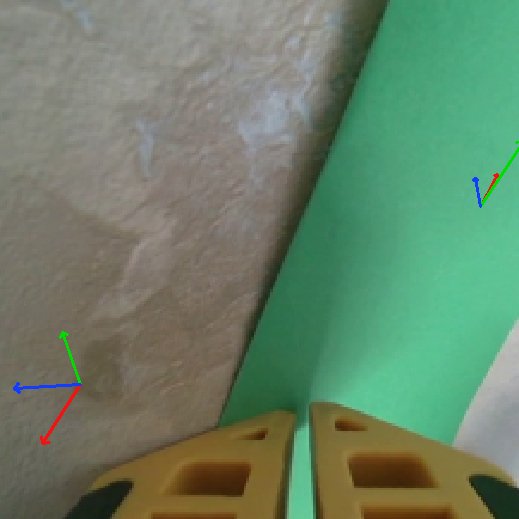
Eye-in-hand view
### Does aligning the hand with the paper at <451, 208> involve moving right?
yes

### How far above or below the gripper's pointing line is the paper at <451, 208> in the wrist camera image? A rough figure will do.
4 cm up

